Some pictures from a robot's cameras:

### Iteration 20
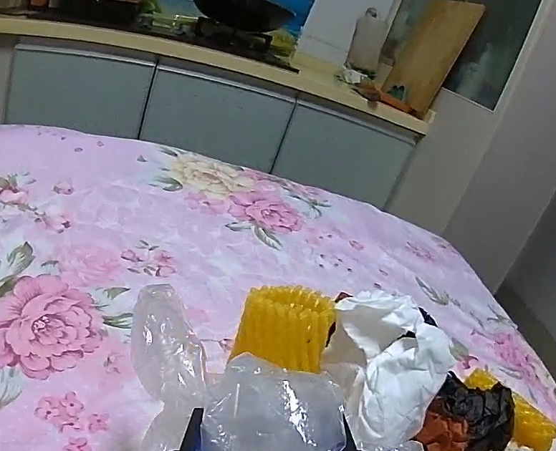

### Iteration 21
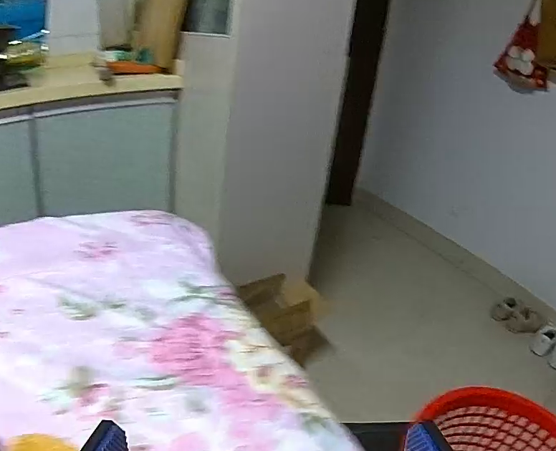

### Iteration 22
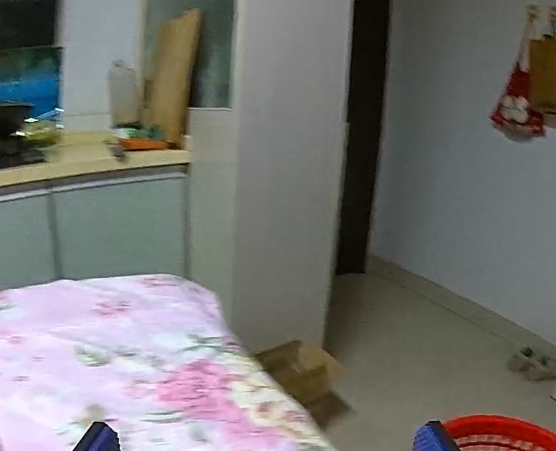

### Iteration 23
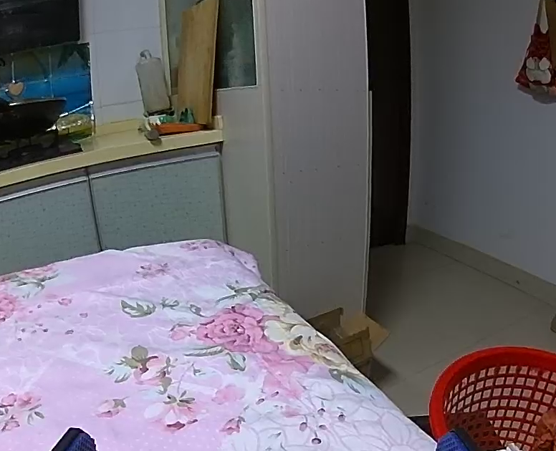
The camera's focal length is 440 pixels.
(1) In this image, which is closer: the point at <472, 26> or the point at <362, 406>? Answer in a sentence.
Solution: It's the point at <362, 406>.
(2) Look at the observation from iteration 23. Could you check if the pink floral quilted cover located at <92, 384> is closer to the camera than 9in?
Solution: nope
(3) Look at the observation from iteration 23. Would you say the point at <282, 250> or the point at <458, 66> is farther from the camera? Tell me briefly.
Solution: The point at <458, 66>, I'd say.
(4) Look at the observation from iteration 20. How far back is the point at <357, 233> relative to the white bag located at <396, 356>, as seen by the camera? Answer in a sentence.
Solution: The point at <357, 233> is 12.2in farther back.
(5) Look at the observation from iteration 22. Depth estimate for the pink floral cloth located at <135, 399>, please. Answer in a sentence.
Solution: It's about 12.3in away.
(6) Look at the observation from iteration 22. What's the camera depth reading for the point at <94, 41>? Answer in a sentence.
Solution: I'd say 57.4in.
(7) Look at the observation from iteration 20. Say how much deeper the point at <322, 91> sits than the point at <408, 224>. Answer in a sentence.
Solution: It's 20.0in farther away.
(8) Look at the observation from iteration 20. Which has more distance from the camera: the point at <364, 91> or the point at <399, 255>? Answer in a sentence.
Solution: I'd go with the point at <364, 91>.
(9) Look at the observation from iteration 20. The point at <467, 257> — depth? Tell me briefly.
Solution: About 44.2in from the camera.
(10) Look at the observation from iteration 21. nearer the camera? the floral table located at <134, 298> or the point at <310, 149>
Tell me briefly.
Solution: Looks like the floral table located at <134, 298>.
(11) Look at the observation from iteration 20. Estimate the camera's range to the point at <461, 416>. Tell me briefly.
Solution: Approximately 8.0in.
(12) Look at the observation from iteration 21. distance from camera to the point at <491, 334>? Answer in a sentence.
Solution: It's roughly 62.2in from the lens.
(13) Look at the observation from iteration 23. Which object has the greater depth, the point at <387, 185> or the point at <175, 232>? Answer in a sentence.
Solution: The point at <387, 185>, it's more distant.
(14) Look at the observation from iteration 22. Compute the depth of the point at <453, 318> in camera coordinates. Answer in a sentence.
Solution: The depth is 81.0in.
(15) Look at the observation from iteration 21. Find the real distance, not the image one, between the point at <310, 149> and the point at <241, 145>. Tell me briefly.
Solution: About 7.9in.
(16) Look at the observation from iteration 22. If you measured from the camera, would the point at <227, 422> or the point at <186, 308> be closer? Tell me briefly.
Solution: The point at <227, 422>.
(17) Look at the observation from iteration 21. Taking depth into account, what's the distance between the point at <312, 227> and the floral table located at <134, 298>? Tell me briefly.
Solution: About 35.5in.
